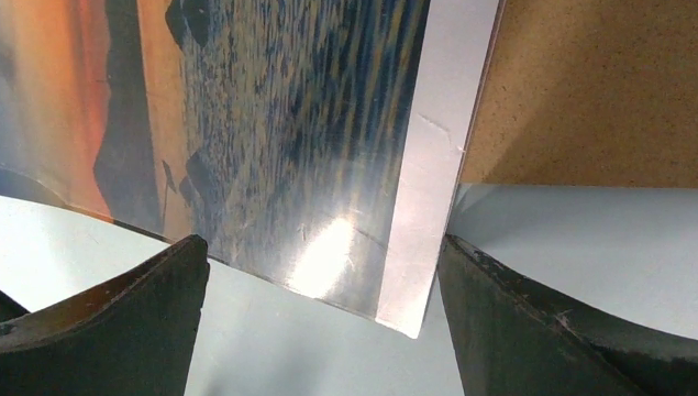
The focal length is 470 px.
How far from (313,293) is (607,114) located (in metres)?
0.12

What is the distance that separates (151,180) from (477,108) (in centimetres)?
13.4

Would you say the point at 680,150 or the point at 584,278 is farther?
the point at 584,278

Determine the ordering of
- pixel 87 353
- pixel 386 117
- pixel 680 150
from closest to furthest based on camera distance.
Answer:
1. pixel 87 353
2. pixel 680 150
3. pixel 386 117

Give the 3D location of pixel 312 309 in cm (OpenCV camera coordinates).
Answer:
(-1.5, 4.5, 19.1)

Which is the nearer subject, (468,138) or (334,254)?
(468,138)

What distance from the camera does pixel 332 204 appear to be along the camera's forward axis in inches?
6.32

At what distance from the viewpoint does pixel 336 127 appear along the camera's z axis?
0.15 meters

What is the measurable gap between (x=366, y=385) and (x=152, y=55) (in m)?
0.15

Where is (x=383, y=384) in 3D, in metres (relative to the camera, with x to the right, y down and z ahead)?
(0.014, 0.076, 0.195)

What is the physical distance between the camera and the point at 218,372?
0.786 feet

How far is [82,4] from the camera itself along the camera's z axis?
0.16m

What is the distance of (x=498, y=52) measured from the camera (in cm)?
11.9

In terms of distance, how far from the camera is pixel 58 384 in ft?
0.21

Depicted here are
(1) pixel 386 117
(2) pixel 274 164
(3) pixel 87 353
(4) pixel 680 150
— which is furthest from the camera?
(2) pixel 274 164

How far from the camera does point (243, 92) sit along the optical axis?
154 mm

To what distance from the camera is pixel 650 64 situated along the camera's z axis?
10.9 cm

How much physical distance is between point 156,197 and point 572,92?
158 millimetres

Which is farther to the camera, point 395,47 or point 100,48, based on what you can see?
point 100,48

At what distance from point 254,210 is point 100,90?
7.8cm

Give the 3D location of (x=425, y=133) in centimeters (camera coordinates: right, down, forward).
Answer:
(2.2, -1.8, 13.6)

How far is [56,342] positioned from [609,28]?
0.12 meters

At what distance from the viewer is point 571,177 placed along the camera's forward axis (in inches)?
4.99
